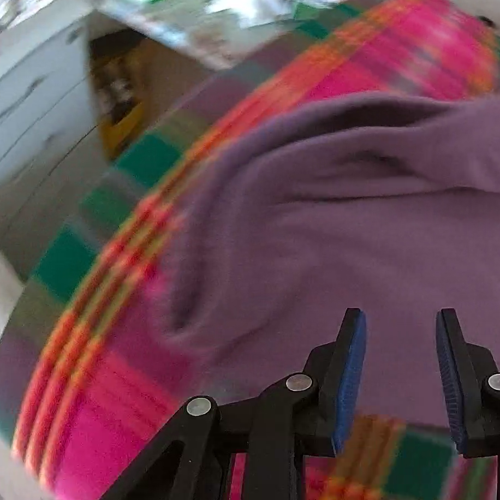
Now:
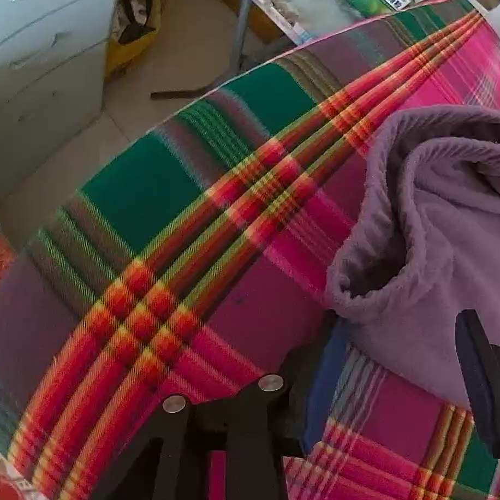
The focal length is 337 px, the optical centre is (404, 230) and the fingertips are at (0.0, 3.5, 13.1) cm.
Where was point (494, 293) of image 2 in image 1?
[411, 283]
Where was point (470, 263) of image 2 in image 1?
[362, 259]
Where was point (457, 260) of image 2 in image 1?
[339, 260]
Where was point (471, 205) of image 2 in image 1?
[367, 195]
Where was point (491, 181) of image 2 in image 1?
[396, 162]
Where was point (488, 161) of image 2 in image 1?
[374, 145]
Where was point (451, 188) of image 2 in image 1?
[329, 187]
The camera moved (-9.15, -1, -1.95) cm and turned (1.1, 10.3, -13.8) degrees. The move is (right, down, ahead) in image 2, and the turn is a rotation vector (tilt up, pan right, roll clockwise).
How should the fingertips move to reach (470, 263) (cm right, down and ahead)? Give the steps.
Same point in image 1: (362, 259)
Lens distortion: small
Corrected for the turn = (362, 259) rotated by (-1.1, -10.3, 13.8) degrees = (292, 248)
Disparity in x = 292 − 470 = -178 px
Pixels from centre = 292 − 404 = -112 px
Depth = (focal length × move right − pixels from centre × move ahead) / disparity = (337 × (-9.15) − (-112) × (-1.95)) / (-178) = (-3083.55 − 218.4) / (-178) = -3301.95 / (-178) = 18.6 cm
Right of the camera = (x − centre x) × depth / focal length = (470 − 404) × 18.6 / 337 = 3.6 cm
Down from the camera = (y − centre y) × depth / focal length = (263 − 230) × 18.6 / 337 = 1.8 cm
From the fingertips = (right, down, depth) − fingertips = (3.6, 1.8, 18.6) − (0.0, 3.5, 13.1) = (3.6, -1.7, 5.5) cm
Would closing now pinch that exact spot? no
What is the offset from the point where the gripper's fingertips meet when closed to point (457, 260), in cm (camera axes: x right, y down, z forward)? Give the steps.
Same point in image 1: (339, 260)
Lens distortion: small
Corrected for the turn = (339, 260) rotated by (-1.1, -10.3, 13.8) degrees = (267, 243)
Disparity in x = 267 − 457 = -190 px
Pixels from centre = 267 − 404 = -137 px
Depth = (focal length × move right − pixels from centre × move ahead) / disparity = (337 × (-9.15) − (-137) × (-1.95)) / (-190) = (-3083.55 − 267.15) / (-190) = -3350.7 / (-190) = 17.6 cm
Right of the camera = (x − centre x) × depth / focal length = (457 − 404) × 17.6 / 337 = 2.8 cm
Down from the camera = (y − centre y) × depth / focal length = (260 − 230) × 17.6 / 337 = 1.6 cm
From the fingertips = (right, down, depth) − fingertips = (2.8, 1.6, 17.6) − (0.0, 3.5, 13.1) = (2.8, -1.9, 4.5) cm
Would closing now pinch that exact spot? no
